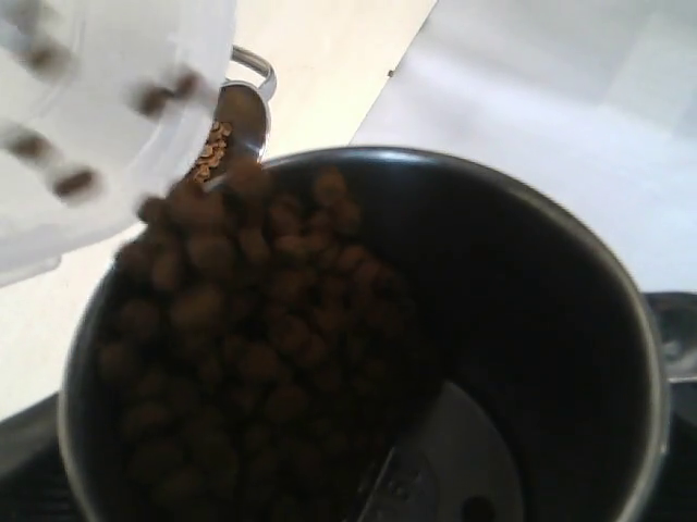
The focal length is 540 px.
the point at (171,51) distance from viewpoint: 120 millimetres
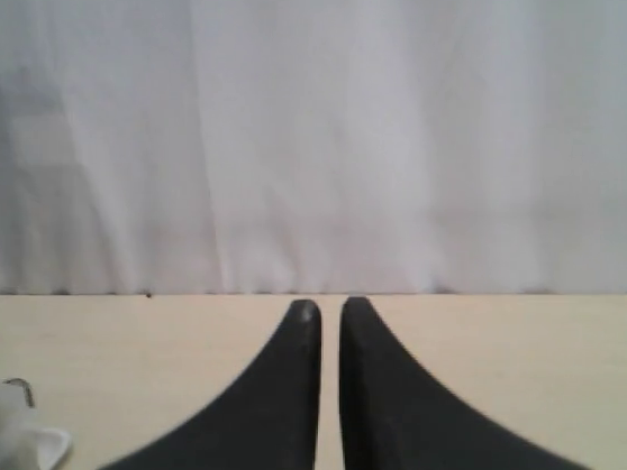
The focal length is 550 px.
the point at (438,277) distance from viewpoint: 727 millimetres
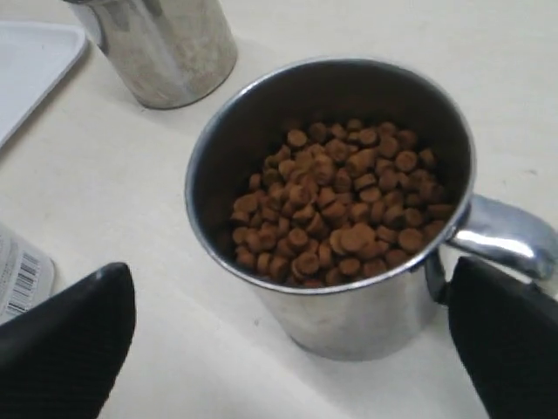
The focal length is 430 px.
the point at (443,312) distance from viewpoint: 170 millimetres
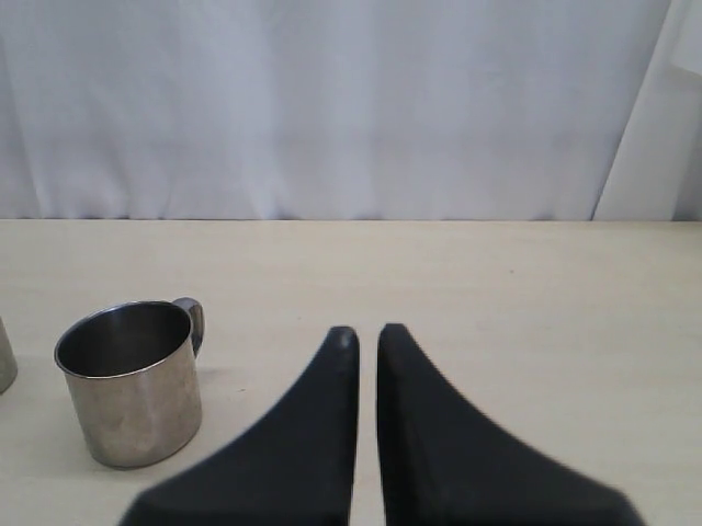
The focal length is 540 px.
the point at (227,123) distance from viewpoint: 662 millimetres
